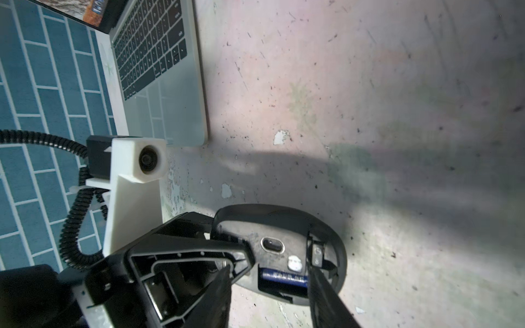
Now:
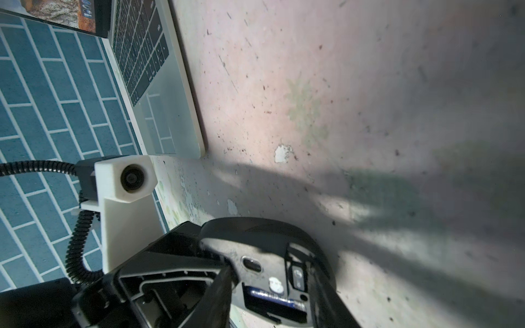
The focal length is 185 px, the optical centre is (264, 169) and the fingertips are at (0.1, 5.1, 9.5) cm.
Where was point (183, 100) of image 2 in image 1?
[194, 94]
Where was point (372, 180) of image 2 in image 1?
[343, 150]
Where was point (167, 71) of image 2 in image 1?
[181, 69]
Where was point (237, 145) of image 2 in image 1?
[240, 133]
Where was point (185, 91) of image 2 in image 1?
[198, 86]
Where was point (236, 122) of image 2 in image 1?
[243, 113]
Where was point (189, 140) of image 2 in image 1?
[192, 129]
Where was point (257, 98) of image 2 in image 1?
[264, 95]
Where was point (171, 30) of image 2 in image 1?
[193, 37]
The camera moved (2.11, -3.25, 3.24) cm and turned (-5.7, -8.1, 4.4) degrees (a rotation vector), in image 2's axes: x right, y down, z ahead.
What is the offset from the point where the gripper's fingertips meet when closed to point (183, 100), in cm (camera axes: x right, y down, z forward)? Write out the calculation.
Same point in image 1: (194, 94)
Lens distortion: small
Corrected for the turn = (194, 94) rotated by (5.7, 8.1, -4.4) degrees = (214, 80)
Shift in x = 214 - 183 = 31 px
Pixels from centre = 214 - 264 = -50 px
Depth = (focal length × move right - pixels from centre × move ahead) / shift = (185 × 2.11 - (-50) × 3.24) / 31 = (390.35 - (-162)) / 31 = 552.35 / 31 = 17.8 cm
Right of the camera ≈ -7.9 cm
Down from the camera ≈ -6.2 cm
From the fingertips = (right, down, depth) - fingertips = (-7.9, -6.2, 17.8) - (0.1, 5.1, 9.5) = (-8.0, -11.3, 8.3) cm
Would the fingertips close on that exact spot? no
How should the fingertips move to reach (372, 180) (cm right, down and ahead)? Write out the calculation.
Same point in image 1: (343, 150)
Lens distortion: small
Corrected for the turn = (343, 150) rotated by (5.7, 8.1, -4.4) degrees = (375, 121)
Shift in y = 121 - 180 = -59 px
Pixels from centre = 121 - 169 = -48 px
Depth = (focal length × move down - pixels from centre × move ahead) / shift = (185 × (-3.25) - (-48) × 3.24) / (-59) = (-601.25 - (-155.52)) / (-59) = -445.73 / (-59) = 7.6 cm
Right of the camera = (x - centre x) × depth / focal length = (372 - 264) × 7.6 / 185 = 4.4 cm
Down from the camera = (y - centre y) × depth / focal length = (180 - 169) × 7.6 / 185 = 0.5 cm
From the fingertips = (right, down, depth) - fingertips = (4.4, 0.5, 7.6) - (0.1, 5.1, 9.5) = (4.3, -4.6, -1.9) cm
Would the fingertips close on that exact spot? no
